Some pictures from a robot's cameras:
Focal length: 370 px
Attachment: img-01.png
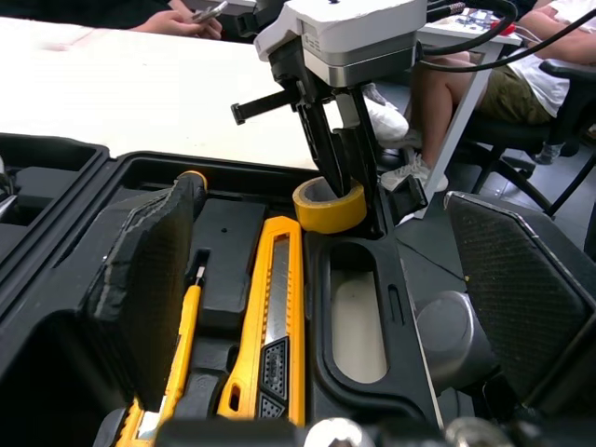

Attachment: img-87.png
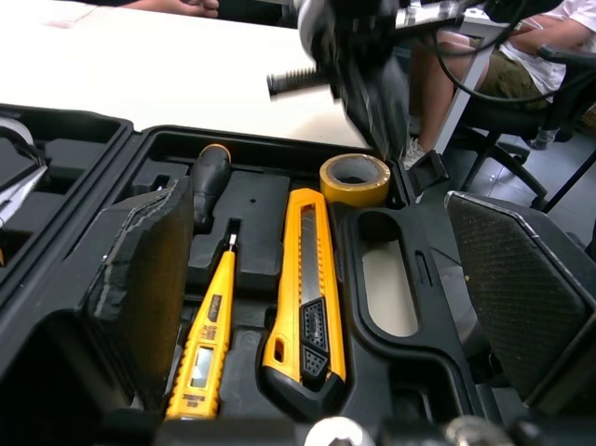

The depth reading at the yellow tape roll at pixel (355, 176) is 9.9 in.
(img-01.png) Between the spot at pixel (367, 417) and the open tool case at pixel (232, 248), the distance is 4.4 in.
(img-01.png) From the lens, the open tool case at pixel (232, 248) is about 8.4 in away.
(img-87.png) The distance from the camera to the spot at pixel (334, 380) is 5.9 in.
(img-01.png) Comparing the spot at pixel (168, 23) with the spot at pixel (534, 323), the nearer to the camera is the spot at pixel (534, 323).
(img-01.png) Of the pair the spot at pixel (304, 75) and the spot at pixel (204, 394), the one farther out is the spot at pixel (304, 75).
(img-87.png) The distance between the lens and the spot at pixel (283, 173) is 10.5 in.
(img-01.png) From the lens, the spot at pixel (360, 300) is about 8.4 in away.
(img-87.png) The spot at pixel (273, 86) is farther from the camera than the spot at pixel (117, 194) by 2.6 in.
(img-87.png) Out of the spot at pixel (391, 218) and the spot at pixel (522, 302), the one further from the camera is the spot at pixel (391, 218).
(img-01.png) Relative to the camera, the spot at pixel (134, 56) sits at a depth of 19.5 in.
